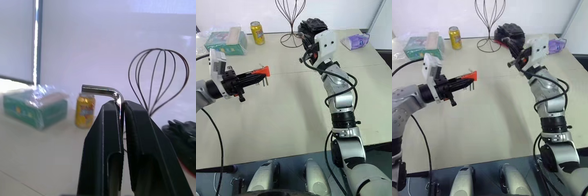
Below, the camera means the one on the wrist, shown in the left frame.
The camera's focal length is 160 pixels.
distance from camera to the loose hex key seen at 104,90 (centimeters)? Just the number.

10.4

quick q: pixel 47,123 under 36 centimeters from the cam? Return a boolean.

False

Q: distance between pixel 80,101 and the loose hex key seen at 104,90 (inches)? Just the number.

17.3

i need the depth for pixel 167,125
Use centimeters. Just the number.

55.4

